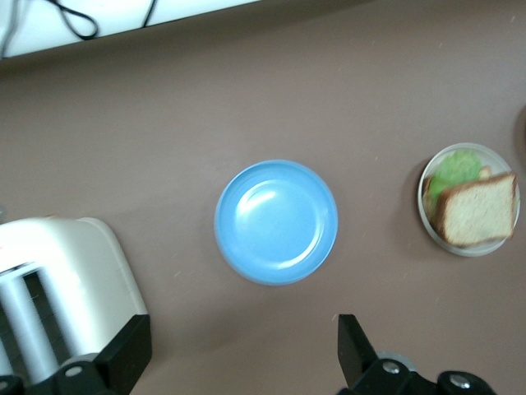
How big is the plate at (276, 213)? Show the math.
Physical size ~ 20.5 cm
Opposite edges: (232, 267), (320, 178)
Size in pixels = sqrt((320 - 232)**2 + (267 - 178)**2) = 125 px
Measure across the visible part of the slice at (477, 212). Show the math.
Physical size ~ 10.1 cm
Opposite edges: (471, 182), (483, 241)
Size in pixels = sqrt((483 - 471)**2 + (241 - 182)**2) = 60 px
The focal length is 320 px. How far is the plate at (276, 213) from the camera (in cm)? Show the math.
Depth = focal length * physical size / size in pixels = 320 * 20.5 / 125 = 52.5 cm
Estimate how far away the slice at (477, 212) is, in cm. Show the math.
Depth = focal length * physical size / size in pixels = 320 * 10.1 / 60 = 53.9 cm
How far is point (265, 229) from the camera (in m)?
0.531
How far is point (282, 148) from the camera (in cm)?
55.4
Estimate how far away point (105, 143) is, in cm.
51.6
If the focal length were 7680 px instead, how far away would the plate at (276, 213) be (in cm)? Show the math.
Depth = focal length * physical size / size in pixels = 7680 * 20.5 / 125 = 1259.5 cm
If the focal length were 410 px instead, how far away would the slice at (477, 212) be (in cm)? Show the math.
Depth = focal length * physical size / size in pixels = 410 * 10.1 / 60 = 69.0 cm
